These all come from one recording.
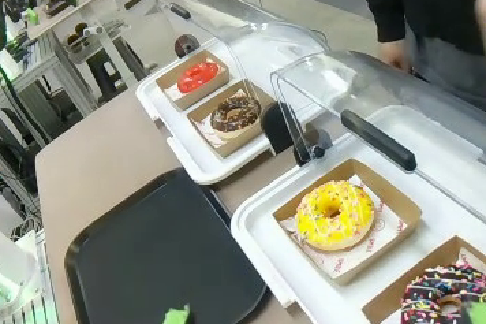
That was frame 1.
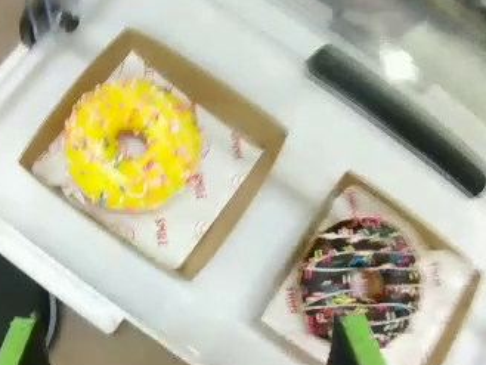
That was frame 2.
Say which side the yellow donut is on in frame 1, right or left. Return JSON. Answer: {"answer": "right"}
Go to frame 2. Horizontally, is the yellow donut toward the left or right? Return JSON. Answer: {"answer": "left"}
